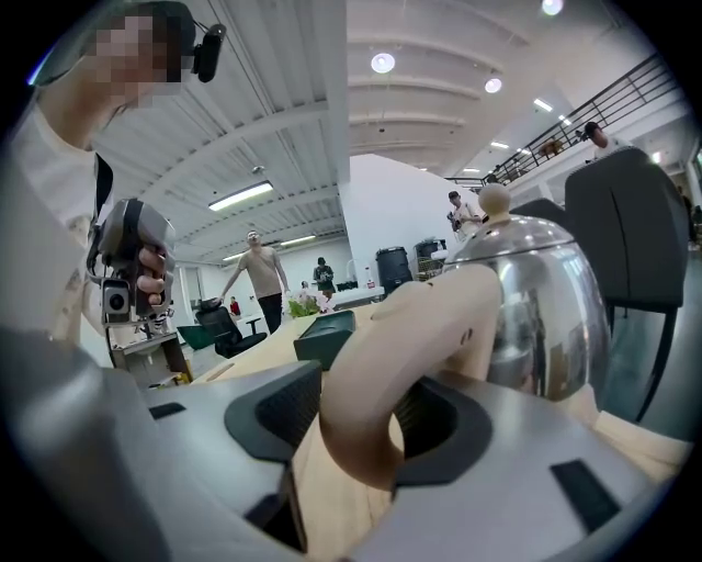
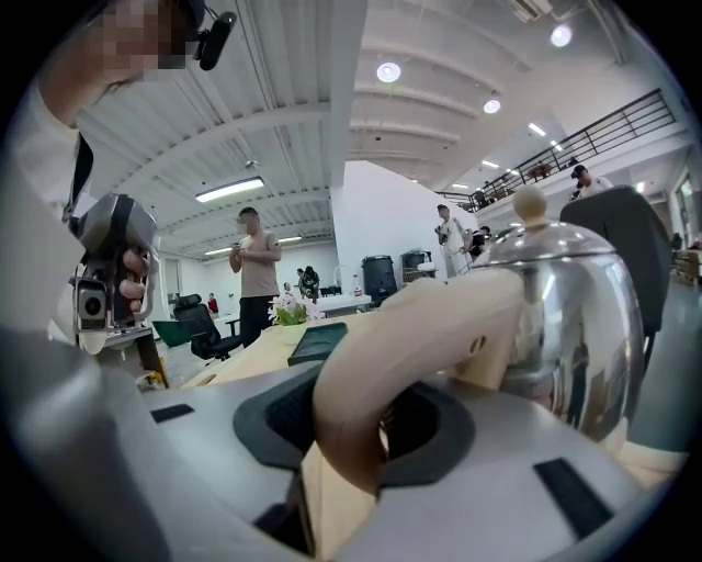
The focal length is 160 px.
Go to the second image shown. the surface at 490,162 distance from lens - 4.88 meters
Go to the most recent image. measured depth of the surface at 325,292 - 4.03 meters
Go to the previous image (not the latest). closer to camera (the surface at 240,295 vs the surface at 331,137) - the surface at 331,137
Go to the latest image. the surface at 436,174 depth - 6.74 meters
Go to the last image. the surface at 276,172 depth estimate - 2.31 meters
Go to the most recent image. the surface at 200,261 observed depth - 4.75 meters
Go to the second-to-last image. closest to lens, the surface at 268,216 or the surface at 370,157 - the surface at 370,157
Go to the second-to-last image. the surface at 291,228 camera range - 4.75 meters
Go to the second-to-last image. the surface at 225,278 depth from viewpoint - 5.45 meters
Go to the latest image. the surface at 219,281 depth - 4.95 meters
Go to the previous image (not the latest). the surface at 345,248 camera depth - 5.50 meters
